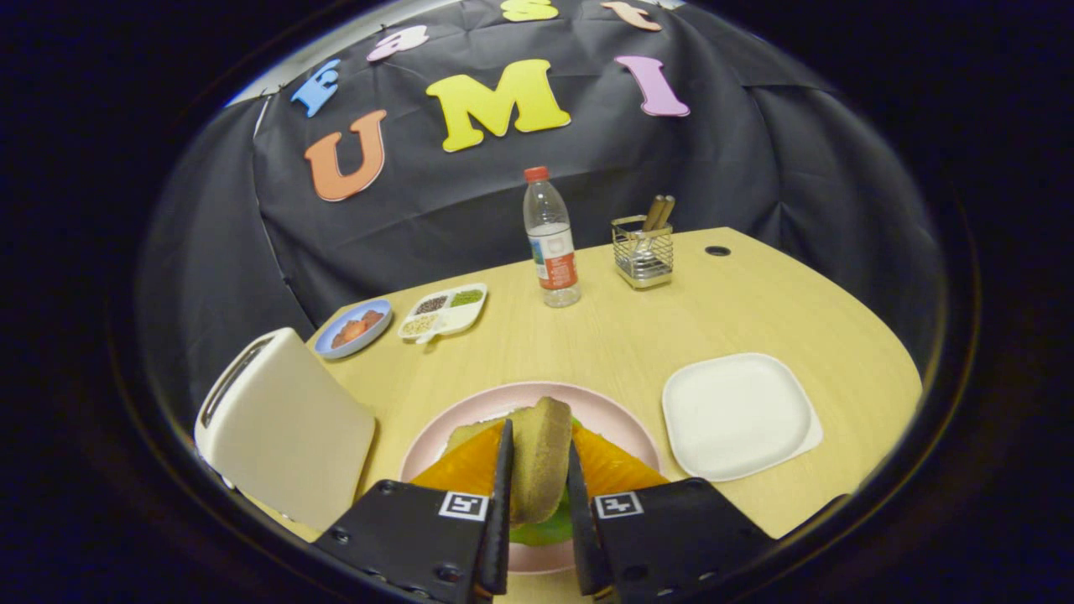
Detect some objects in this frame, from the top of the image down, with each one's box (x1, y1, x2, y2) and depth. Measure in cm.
clear plastic bottle: [524, 166, 581, 308]; 34.9 cm
metal wire basket: [611, 215, 674, 289]; 39.3 cm
white divided tray: [397, 283, 487, 341]; 42.6 cm
white divided tray: [663, 353, 823, 482]; 17.4 cm
pink plate: [400, 382, 660, 574]; 20.7 cm

